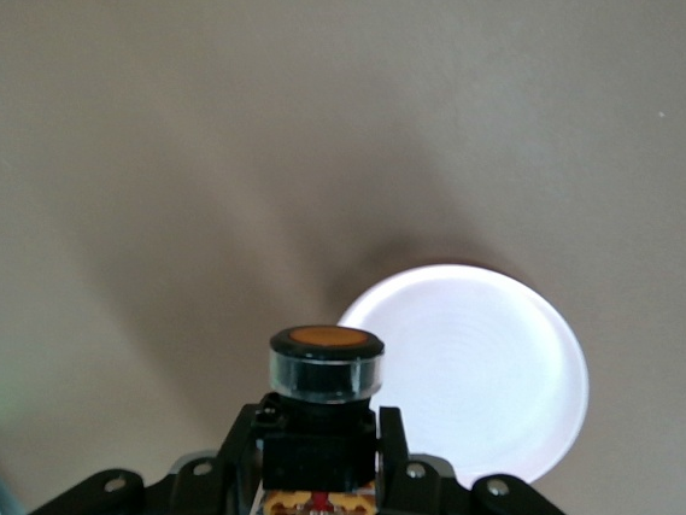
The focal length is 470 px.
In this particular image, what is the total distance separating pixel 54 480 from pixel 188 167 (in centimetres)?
34.8

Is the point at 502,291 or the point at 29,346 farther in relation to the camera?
the point at 29,346

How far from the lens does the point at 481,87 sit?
0.996 feet

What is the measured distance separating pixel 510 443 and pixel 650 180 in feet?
0.686

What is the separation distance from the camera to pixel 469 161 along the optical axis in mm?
315

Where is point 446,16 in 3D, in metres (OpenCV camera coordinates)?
(0.067, -0.155, 0.299)

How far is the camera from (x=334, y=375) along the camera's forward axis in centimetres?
12.5

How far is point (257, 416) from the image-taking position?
0.144m

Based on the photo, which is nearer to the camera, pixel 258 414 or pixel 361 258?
pixel 258 414

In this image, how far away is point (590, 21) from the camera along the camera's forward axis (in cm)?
28.3

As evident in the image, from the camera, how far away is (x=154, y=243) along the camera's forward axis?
1.246ft

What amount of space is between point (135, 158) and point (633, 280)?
0.374 m

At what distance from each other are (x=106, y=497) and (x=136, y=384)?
34.0cm

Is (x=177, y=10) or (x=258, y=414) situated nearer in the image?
(x=258, y=414)

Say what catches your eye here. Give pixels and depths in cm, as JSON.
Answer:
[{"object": "plate", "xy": [484, 385], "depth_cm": 34.3}, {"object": "switch", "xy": [323, 378], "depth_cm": 12.5}]

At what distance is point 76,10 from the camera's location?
1.155 feet

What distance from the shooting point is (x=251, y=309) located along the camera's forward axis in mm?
374

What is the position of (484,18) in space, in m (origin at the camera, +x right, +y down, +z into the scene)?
(0.090, -0.152, 0.295)
